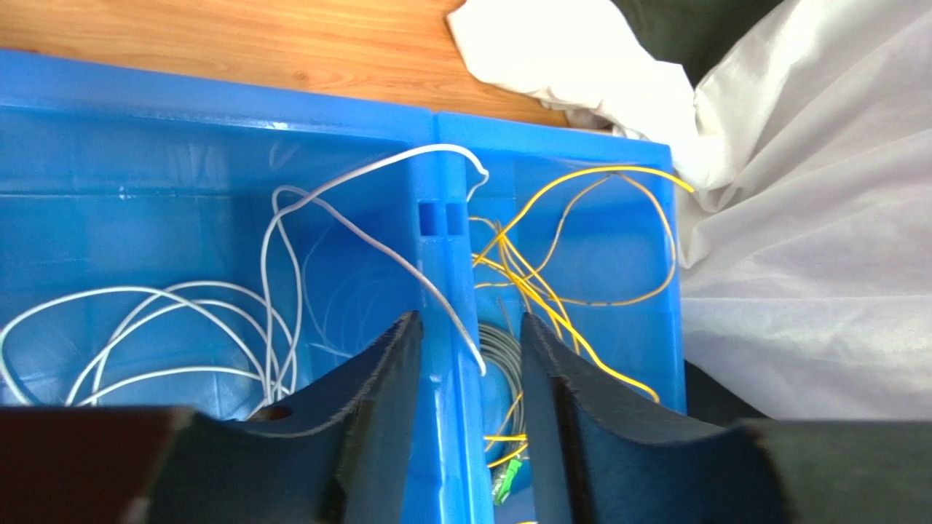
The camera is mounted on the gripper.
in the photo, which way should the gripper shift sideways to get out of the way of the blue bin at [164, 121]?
right
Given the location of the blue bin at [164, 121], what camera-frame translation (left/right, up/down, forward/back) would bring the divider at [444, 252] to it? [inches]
2.6 inches to the left, then 1.2 inches up, then 1.9 inches back
